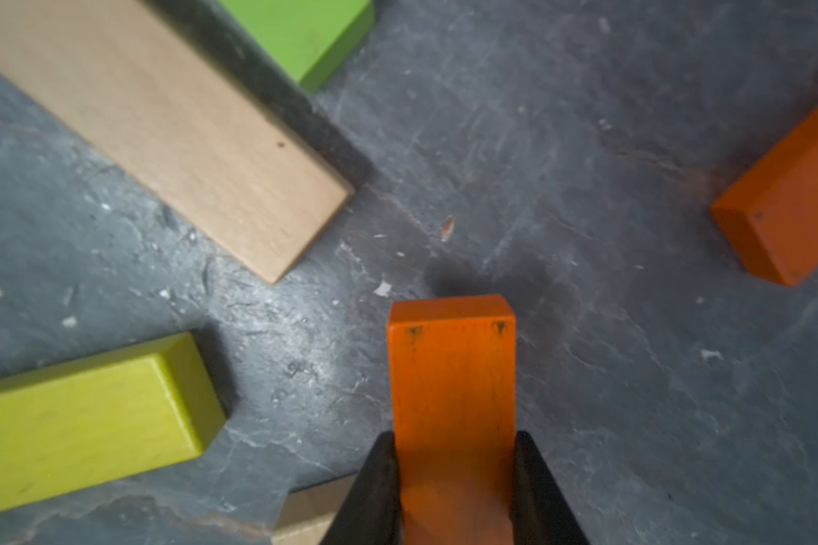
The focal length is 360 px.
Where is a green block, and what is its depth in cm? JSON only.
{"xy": [298, 0], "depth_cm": 8.0}
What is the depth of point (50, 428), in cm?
9.0
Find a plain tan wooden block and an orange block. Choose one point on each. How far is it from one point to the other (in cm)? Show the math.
Plain tan wooden block: at (55, 22), depth ~ 7.5 cm
Orange block: at (449, 337), depth ~ 8.2 cm
Offset in the image plane ~ 10.4 cm
Depth offset = 8.2 - 7.5 = 0.7 cm
Total distance = sqrt(offset in the image plane**2 + depth offset**2) = sqrt(10.4**2 + 0.7**2) = 10.4 cm
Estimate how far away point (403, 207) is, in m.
0.104
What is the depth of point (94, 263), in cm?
9.7
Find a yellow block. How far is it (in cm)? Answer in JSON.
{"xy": [76, 424], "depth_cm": 9.0}
